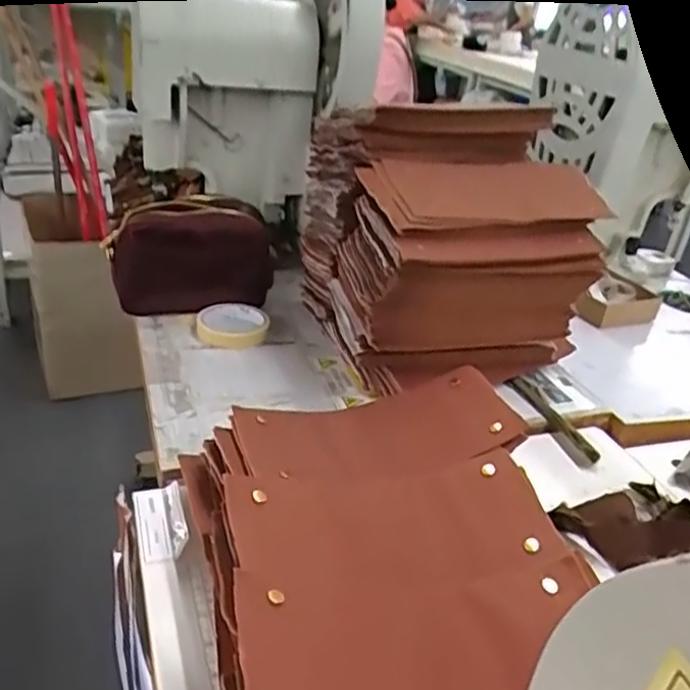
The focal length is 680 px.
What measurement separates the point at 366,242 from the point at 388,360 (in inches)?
5.08

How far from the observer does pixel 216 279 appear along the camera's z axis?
0.845 metres

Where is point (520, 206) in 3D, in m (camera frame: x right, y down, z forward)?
(0.183, -0.145, 0.709)

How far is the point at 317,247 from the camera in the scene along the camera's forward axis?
2.685 feet

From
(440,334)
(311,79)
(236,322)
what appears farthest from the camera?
(311,79)

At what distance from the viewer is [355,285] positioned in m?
0.701

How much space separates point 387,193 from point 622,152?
483 mm

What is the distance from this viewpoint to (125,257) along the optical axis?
77.8cm

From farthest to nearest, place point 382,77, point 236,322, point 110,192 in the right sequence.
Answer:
point 382,77 → point 110,192 → point 236,322

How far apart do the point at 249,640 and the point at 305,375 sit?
399 mm

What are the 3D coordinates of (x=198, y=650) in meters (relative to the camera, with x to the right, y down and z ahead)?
(-0.102, 0.214, 0.474)

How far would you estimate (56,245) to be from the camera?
1.522 m

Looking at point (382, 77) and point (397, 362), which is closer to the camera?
point (397, 362)

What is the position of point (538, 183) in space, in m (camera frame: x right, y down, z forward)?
(0.212, -0.177, 0.742)

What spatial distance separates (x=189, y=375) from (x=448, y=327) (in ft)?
0.940

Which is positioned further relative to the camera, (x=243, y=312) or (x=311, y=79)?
(x=311, y=79)

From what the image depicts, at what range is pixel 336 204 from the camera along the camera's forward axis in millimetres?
784

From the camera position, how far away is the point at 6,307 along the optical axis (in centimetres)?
191.5

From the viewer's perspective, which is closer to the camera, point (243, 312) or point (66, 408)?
point (243, 312)

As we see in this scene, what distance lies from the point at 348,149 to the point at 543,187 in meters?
0.218

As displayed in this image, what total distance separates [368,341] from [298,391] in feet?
0.349

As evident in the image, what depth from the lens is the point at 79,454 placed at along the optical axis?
5.536 feet

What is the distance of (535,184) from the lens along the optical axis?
739 millimetres
